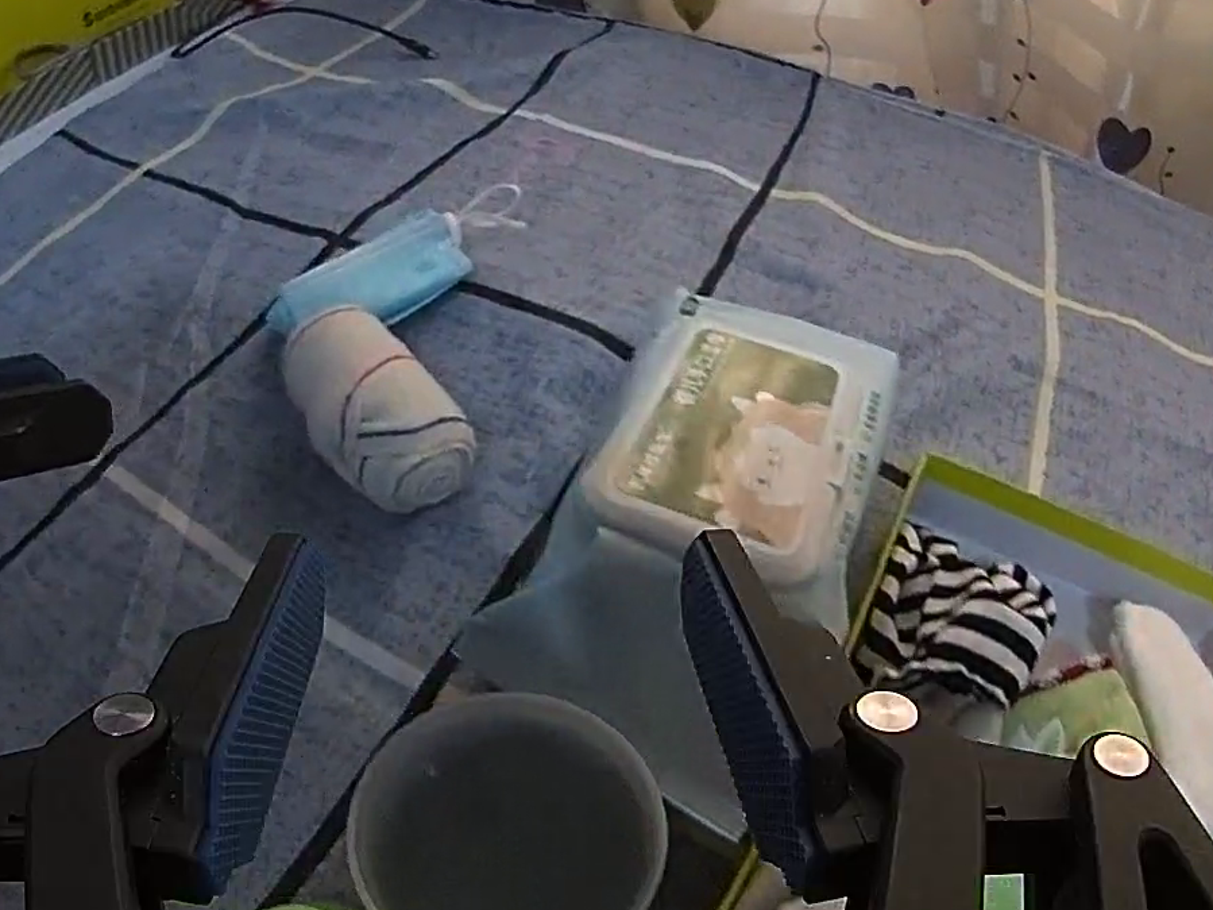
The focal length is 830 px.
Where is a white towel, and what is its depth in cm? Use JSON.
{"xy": [375, 408], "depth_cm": 27.1}
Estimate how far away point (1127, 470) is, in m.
0.278
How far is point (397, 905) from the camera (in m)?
0.147
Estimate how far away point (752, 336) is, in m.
0.259
